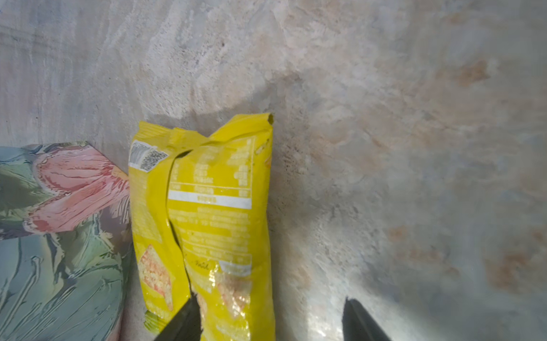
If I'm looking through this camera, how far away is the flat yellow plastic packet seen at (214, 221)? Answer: 10.7 centimetres
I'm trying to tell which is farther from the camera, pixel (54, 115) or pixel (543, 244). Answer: Pixel (54, 115)
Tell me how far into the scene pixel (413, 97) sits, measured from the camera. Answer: 9.2 centimetres
